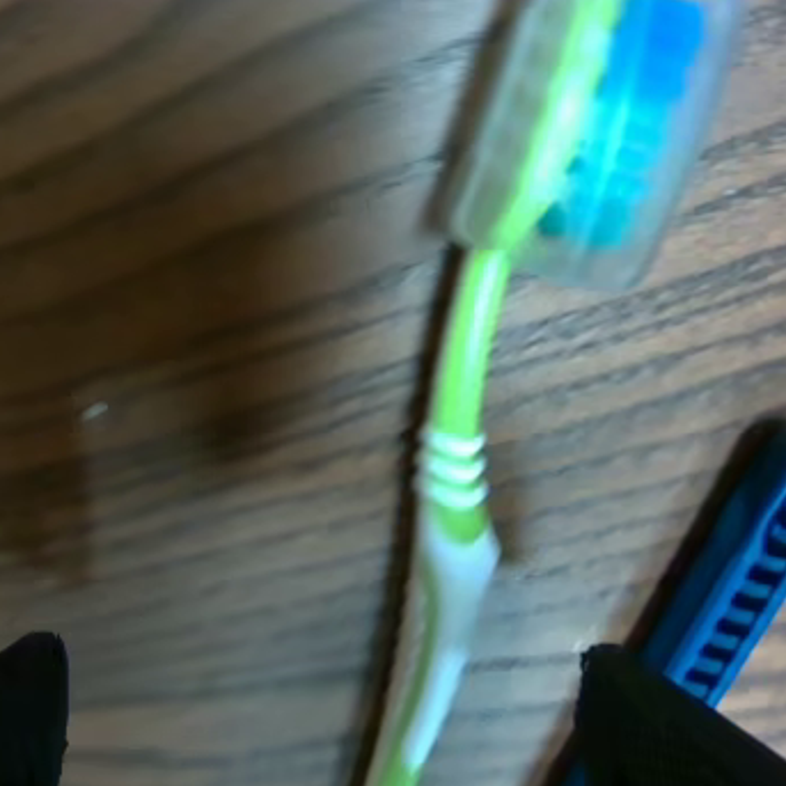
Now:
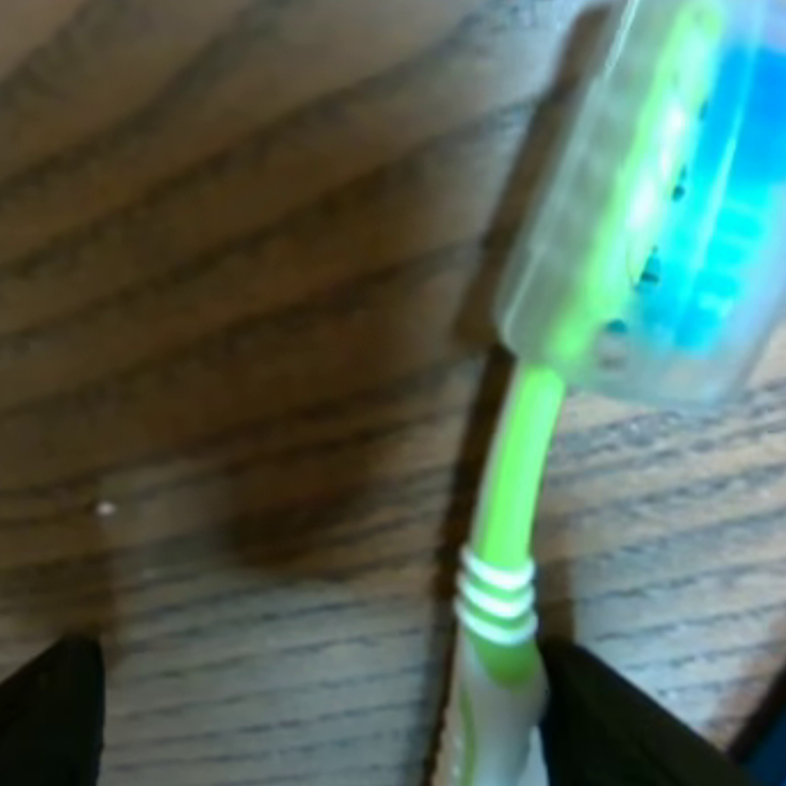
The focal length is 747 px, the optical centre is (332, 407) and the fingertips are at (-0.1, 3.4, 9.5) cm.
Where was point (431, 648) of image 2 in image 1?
[393, 530]
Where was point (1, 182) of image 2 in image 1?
[1, 102]
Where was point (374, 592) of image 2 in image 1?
[341, 480]
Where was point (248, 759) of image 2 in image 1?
[226, 648]
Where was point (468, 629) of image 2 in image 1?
[429, 500]
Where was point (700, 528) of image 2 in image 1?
[617, 411]
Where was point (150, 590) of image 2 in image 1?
[131, 490]
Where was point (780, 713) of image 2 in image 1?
[685, 573]
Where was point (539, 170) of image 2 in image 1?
[481, 96]
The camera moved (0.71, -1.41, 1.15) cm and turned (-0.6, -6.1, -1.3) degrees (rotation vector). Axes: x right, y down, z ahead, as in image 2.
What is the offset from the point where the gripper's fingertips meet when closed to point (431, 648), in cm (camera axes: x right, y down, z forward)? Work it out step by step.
In image 1: (393, 530)
Lens distortion: small
Without the rotation = (393, 530) rotated by (0.6, 6.1, 1.3) degrees = (471, 526)
Parallax in y = 526 - 648 = -122 px
Pixels from centre = 526 - 407 = 119 px
Depth = (focal length * move down - pixels from centre * move ahead) / parallax = (747 * (-1.41) - 119 * 1.15) / (-122) = (-1053.27 - 136.85) / (-122) = -1190.12 / (-122) = 9.8 cm
Right of the camera = (x - centre x) * depth / focal length = (431 - 332) * 9.8 / 747 = 1.3 cm
Down from the camera = (y - centre y) * depth / focal length = (648 - 407) * 9.8 / 747 = 3.2 cm
From the fingertips = (right, down, depth) - fingertips = (1.3, 3.2, 9.8) - (-0.1, 3.4, 9.5) = (1.4, -0.2, 0.3) cm
Would the fingertips close on that exact spot? yes
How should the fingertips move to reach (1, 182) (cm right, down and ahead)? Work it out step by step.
In image 1: (1, 102)
Lens distortion: small
Without the rotation = (1, 102) rotated by (0.6, 6.1, 1.3) degrees = (98, 99)
Parallax in x = 98 - 1 = 97 px
Pixels from centre = 98 - 332 = -234 px
Depth = (focal length * move right - pixels from centre * move ahead) / parallax = (747 * 0.71 - (-234) * 1.15) / 97 = (530.37 - (-269.1)) / 97 = 799.47 / 97 = 8.2 cm
Right of the camera = (x - centre x) * depth / focal length = (1 - 332) * 8.2 / 747 = -3.6 cm
Down from the camera = (y - centre y) * depth / focal length = (182 - 407) * 8.2 / 747 = -2.5 cm
From the fingertips = (right, down, depth) - fingertips = (-3.6, -2.5, 8.2) - (-0.1, 3.4, 9.5) = (-3.5, -5.9, -1.3) cm
Would the fingertips close on that exact spot? no
